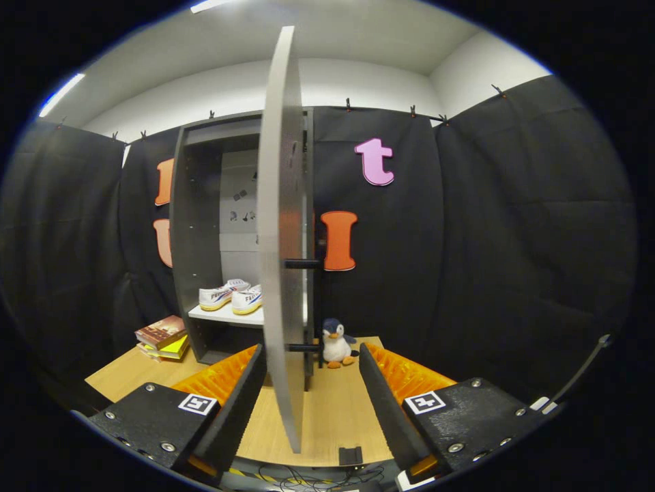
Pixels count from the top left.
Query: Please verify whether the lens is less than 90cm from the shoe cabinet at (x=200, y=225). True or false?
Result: True
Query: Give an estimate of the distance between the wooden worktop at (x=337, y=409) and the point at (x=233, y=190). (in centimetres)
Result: approx 89.4cm
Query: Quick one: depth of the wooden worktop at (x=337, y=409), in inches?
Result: Its depth is about 18.4in.
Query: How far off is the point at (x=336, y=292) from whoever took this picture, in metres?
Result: I'd estimate 1.023m.
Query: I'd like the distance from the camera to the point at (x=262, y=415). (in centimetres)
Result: 42.0cm from the camera.
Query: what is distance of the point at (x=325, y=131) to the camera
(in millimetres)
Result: Around 925mm.
